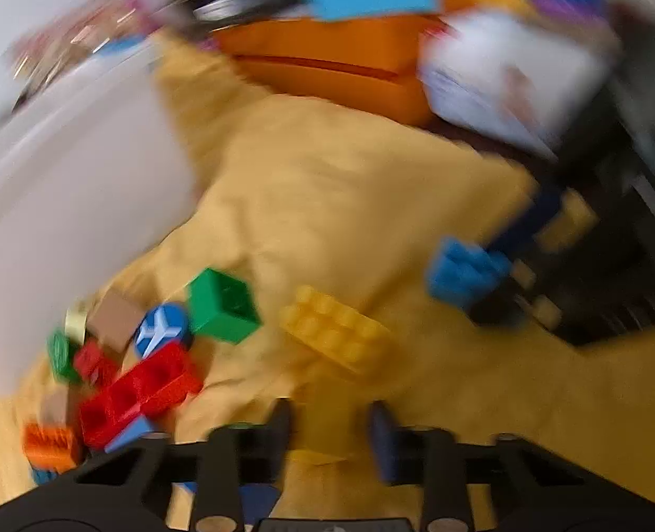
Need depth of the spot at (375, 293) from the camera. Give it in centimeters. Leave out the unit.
19.2

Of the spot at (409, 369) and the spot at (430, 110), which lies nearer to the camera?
spot at (409, 369)

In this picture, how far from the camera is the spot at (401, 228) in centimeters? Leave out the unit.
21.7

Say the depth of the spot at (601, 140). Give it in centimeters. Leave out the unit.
10.6

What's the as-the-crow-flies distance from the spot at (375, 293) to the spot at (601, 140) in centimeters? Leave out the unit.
12.6

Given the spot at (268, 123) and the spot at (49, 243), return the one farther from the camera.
spot at (268, 123)

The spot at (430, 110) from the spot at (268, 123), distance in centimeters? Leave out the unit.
14.4

